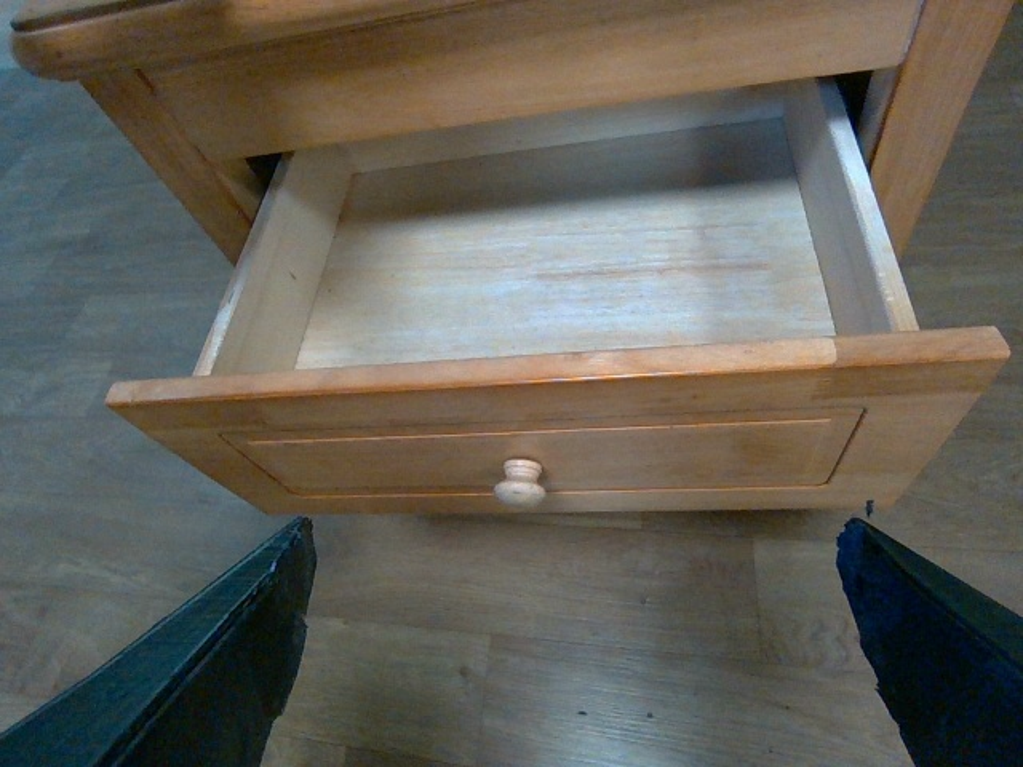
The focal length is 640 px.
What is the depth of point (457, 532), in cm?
65.2
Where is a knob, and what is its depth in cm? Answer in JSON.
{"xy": [520, 481], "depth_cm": 30.1}
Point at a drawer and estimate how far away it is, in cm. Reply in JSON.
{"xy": [544, 371], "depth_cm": 24.5}
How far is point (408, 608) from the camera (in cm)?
62.1
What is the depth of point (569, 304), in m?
0.40
